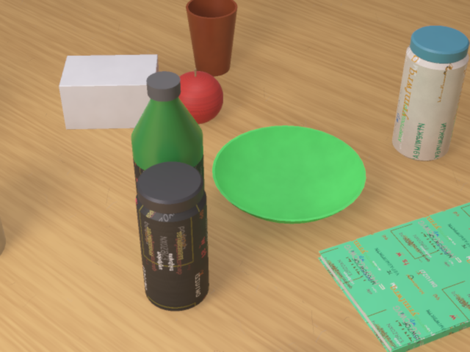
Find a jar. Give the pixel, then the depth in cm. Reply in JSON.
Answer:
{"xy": [430, 92], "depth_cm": 85.0}

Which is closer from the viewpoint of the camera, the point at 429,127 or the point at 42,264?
the point at 42,264

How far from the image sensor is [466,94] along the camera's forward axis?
1.030 meters

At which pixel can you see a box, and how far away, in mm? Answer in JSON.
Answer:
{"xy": [105, 90], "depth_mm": 932}

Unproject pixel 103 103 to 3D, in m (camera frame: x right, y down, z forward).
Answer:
(-0.162, -0.089, 0.943)

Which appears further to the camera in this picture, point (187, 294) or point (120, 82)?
point (120, 82)

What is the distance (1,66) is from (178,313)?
531 millimetres

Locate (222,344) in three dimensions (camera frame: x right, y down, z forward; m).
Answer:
(-0.012, 0.154, 0.704)

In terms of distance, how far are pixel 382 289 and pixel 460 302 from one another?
0.074 m

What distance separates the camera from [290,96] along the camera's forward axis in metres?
1.026

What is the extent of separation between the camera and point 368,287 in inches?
29.33

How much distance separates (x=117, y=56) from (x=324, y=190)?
0.321 meters

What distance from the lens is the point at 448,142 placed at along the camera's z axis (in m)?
0.907

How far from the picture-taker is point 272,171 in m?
0.895

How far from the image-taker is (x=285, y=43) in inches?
44.77

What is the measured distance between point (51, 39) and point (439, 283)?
0.691 m

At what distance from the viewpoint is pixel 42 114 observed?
3.258ft

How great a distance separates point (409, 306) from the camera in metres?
0.726
